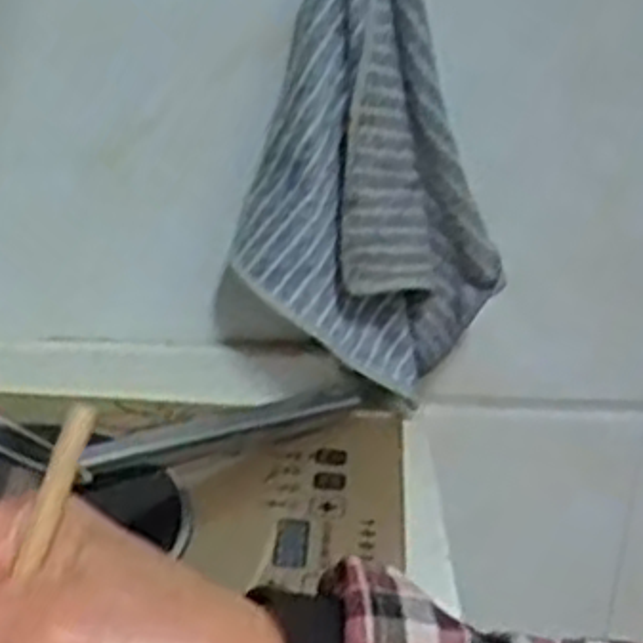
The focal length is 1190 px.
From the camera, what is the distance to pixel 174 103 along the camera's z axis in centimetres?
96.5

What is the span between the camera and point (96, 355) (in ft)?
3.404

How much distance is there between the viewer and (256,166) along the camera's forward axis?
38.13 inches

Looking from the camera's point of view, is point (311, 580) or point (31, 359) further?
point (31, 359)

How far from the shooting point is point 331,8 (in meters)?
0.915

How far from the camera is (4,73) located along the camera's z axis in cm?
96.1

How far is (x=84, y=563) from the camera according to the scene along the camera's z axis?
29.4cm

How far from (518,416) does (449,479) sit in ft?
0.298

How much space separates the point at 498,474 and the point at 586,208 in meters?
0.251

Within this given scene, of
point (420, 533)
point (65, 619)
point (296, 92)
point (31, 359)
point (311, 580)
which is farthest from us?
point (31, 359)

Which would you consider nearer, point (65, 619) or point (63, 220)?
point (65, 619)

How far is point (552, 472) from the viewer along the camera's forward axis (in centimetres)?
111.5

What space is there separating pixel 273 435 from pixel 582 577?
53.2 cm

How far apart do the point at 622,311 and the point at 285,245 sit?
1.630 ft

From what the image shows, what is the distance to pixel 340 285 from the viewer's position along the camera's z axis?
3.045 ft

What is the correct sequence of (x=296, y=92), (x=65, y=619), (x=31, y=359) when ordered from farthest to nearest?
(x=31, y=359)
(x=296, y=92)
(x=65, y=619)

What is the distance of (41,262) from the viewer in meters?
1.020

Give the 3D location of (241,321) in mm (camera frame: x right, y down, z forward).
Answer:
(-68, 1, 1015)

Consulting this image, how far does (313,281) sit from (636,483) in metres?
0.402

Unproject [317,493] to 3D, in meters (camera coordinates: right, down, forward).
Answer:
(-0.002, 0.109, 0.752)

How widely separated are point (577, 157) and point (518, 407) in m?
0.216

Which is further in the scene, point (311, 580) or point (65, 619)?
point (311, 580)

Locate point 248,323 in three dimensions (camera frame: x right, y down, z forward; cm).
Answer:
(-6.1, 0.3, 101.0)
